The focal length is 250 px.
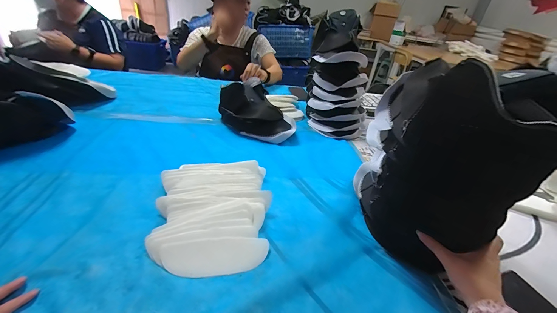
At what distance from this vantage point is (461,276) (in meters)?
0.362

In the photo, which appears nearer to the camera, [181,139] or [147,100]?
[181,139]

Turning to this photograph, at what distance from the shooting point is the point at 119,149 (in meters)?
0.675

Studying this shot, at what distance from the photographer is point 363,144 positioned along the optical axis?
798mm

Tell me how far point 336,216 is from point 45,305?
1.574 feet

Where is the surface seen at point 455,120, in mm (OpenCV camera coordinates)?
(206, -42, 296)

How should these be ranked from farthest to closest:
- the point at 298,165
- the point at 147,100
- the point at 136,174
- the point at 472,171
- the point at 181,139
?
1. the point at 147,100
2. the point at 181,139
3. the point at 298,165
4. the point at 136,174
5. the point at 472,171

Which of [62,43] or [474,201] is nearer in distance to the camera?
[474,201]

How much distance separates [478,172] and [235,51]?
4.055 ft

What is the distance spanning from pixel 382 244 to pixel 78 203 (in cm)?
59.6

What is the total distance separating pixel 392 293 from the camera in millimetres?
412

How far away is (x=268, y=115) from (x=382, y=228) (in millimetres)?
476

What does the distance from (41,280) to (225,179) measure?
1.033 feet

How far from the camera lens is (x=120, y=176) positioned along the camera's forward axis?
575 millimetres

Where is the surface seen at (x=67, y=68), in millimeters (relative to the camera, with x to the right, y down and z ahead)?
(-1031, -432, 1241)

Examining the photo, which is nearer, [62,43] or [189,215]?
[189,215]

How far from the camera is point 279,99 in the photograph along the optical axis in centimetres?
98.5

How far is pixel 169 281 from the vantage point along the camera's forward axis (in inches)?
15.16

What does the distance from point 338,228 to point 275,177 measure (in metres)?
0.193

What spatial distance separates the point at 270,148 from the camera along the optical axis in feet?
2.390

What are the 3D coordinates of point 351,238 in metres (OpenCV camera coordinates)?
(0.138, 0.156, 0.482)

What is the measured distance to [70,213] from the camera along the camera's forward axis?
1.560 ft

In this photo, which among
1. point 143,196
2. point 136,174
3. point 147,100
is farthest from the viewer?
point 147,100
